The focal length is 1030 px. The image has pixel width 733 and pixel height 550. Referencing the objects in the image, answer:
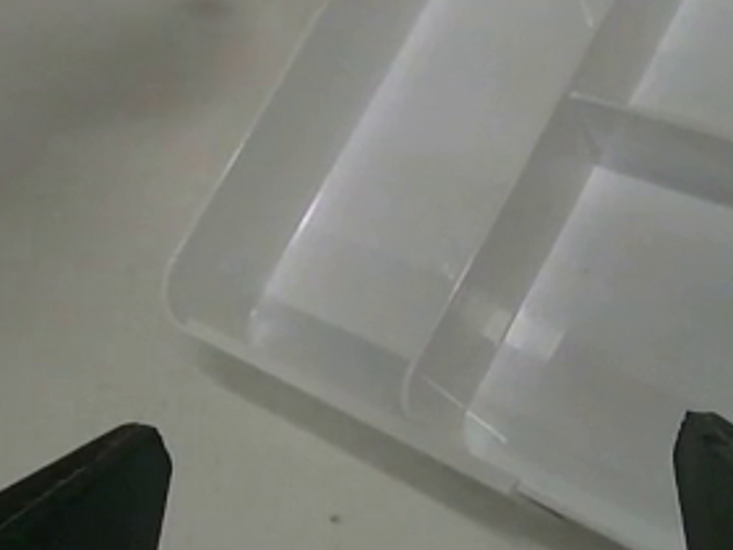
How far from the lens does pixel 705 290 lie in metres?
0.274

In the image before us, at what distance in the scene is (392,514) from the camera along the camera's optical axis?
29.5 cm

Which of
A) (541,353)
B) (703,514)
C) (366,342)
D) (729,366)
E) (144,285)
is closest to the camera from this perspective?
(703,514)

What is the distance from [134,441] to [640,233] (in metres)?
0.189

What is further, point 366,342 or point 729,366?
point 366,342

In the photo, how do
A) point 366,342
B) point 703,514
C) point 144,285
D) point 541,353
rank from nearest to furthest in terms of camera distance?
point 703,514 → point 541,353 → point 366,342 → point 144,285

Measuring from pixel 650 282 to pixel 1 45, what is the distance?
13.25 inches

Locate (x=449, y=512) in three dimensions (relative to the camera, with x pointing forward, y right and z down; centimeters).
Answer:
(28.7, 2.4, 6.7)

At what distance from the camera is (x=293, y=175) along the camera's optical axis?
1.127ft

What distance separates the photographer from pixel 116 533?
129mm

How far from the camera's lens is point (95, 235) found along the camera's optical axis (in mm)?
403

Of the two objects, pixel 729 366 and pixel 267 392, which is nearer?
pixel 729 366

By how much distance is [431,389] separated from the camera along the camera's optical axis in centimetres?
27.1

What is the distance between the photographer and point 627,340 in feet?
0.914

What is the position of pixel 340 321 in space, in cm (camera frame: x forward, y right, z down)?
(33.0, -0.8, 1.5)

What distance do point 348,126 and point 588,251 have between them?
0.335ft

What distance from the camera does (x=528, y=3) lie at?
34.4 centimetres

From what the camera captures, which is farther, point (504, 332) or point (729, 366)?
point (504, 332)

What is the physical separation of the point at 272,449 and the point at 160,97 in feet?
0.537

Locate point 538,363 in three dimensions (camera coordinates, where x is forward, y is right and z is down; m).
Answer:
(0.288, 0.049, 0.025)

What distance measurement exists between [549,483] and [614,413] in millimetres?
26

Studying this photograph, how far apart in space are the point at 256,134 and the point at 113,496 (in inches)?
8.25

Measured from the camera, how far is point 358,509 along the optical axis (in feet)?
0.989
